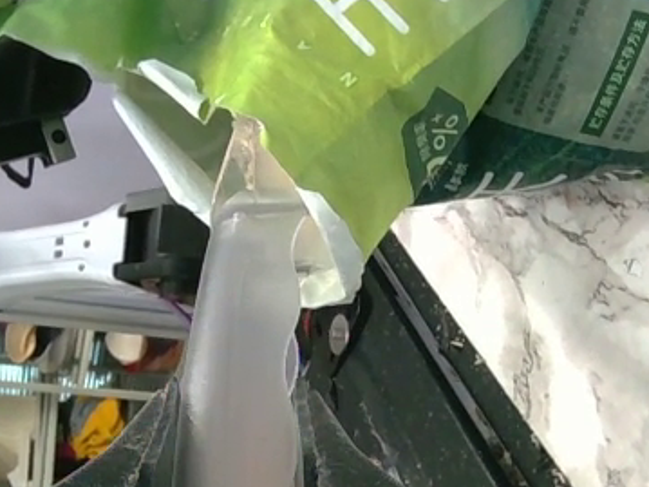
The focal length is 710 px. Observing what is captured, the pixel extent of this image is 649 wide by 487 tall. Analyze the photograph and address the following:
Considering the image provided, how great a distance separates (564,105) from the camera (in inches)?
9.38

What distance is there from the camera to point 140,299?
0.827m

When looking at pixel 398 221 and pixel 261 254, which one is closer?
pixel 261 254

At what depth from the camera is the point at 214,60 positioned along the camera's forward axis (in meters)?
0.191

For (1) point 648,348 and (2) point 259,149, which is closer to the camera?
(2) point 259,149

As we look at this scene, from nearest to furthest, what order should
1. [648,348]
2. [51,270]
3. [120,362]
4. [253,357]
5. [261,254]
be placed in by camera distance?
[253,357] < [261,254] < [648,348] < [51,270] < [120,362]

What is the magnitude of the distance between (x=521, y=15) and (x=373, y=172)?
63 mm

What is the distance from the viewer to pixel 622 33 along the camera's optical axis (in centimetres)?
22.3

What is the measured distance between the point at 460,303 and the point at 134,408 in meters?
2.536

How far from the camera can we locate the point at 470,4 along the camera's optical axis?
18.4 cm

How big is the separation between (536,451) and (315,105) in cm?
21.4

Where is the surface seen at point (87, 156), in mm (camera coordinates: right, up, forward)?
(-259, 94, 769)

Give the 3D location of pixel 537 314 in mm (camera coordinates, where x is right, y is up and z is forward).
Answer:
(96, -32, 326)

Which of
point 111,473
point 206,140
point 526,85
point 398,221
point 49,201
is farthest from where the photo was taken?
point 49,201

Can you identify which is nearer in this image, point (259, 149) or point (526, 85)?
point (259, 149)

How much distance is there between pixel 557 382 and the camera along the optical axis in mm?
308

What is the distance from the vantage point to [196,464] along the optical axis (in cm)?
11.3

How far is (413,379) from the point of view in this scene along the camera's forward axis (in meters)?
0.419

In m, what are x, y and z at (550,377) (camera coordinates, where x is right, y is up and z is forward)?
(0.098, -0.058, 0.312)

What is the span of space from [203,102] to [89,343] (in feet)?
7.977

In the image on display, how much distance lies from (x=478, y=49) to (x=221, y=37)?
6.8cm

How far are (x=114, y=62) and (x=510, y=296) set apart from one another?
220 mm

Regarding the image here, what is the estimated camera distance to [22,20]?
0.644 ft
